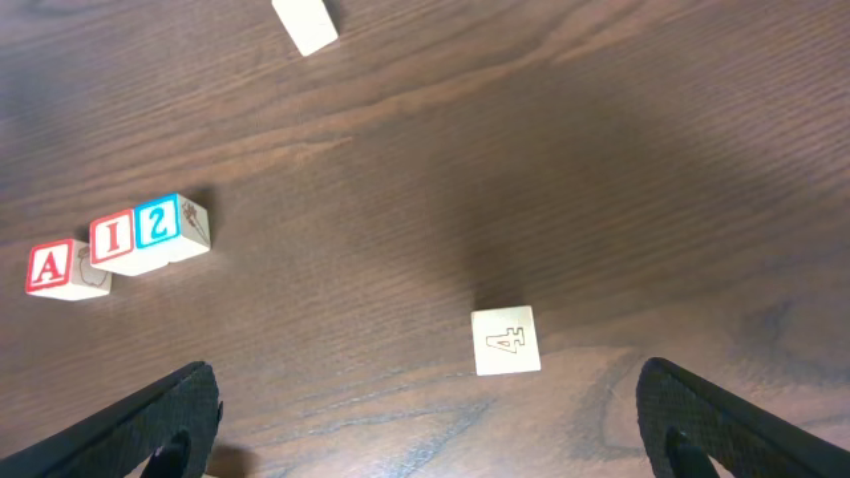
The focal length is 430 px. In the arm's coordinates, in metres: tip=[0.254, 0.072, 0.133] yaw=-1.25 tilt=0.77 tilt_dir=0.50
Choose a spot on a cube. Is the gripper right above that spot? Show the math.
Cube: at (120, 258)
Spot straight below the gripper: (470, 389)
Error right in the image ≈ -0.203 m
Error up in the image ≈ 0.072 m
Image right, in the arm's axes = (cos(yaw), sin(yaw)) = (cos(-1.25), sin(-1.25)) = (0.315, -0.949)
Image up, in the arm's axes = (-sin(yaw), cos(yaw)) = (0.949, 0.315)
Move = error right × image right + error up × image up = -0.203 × (0.315, -0.949) + 0.072 × (0.949, 0.315) = (0.004, 0.215) m
Target = tip + move = (0.254, 0.072) + (0.004, 0.215) = (0.258, 0.287) m
Distance to move = √(0.004² + 0.215²) = 0.215 m
Lined up (within 0.02 m)? 0.215 ≥ 0.02, so no
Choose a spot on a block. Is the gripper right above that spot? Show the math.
Block: at (63, 278)
Spot straight below the gripper: (470, 389)
Error right in the image ≈ -0.238 m
Error up in the image ≈ 0.060 m
Image right, in the arm's axes = (cos(yaw), sin(yaw)) = (cos(-1.25), sin(-1.25)) = (0.315, -0.949)
Image up, in the arm's axes = (-sin(yaw), cos(yaw)) = (0.949, 0.315)
Move = error right × image right + error up × image up = -0.238 × (0.315, -0.949) + 0.060 × (0.949, 0.315) = (-0.018, 0.245) m
Target = tip + move = (0.254, 0.072) + (-0.018, 0.245) = (0.236, 0.317) m
Distance to move = √((-0.018)² + 0.245²) = 0.246 m
Lined up (within 0.02 m)? 0.246 ≥ 0.02, so no
